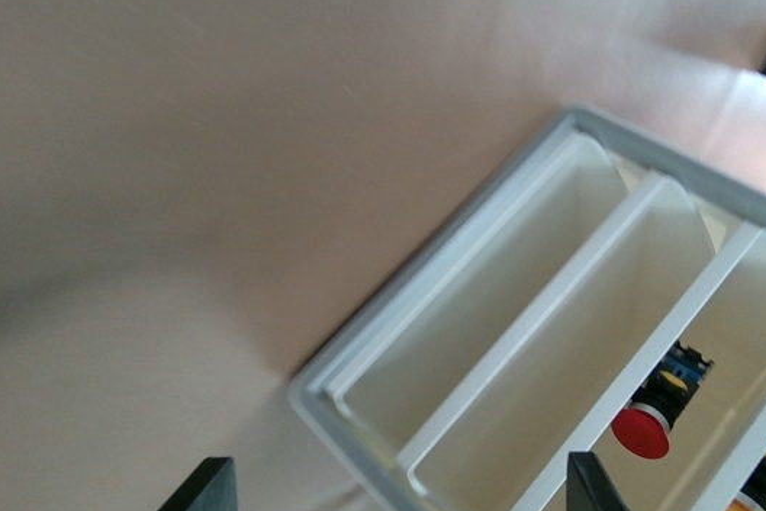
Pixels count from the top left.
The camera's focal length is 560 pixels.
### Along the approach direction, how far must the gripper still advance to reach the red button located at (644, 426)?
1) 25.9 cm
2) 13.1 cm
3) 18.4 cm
3

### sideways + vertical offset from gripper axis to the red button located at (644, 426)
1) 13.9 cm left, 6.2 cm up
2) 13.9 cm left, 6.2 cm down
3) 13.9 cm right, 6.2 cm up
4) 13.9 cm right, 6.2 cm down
4

